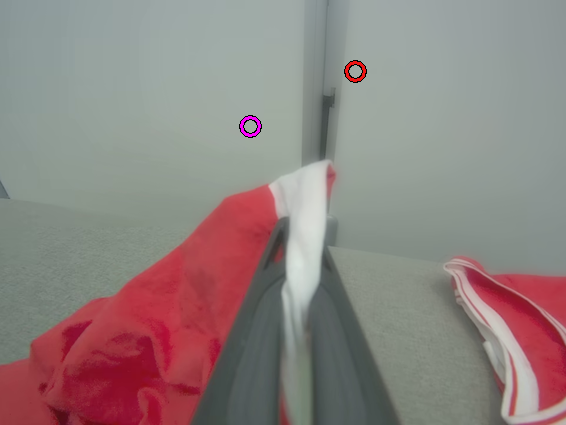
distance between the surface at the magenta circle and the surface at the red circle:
0.22m.
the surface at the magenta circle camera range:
0.58m.
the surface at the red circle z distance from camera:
0.47m.
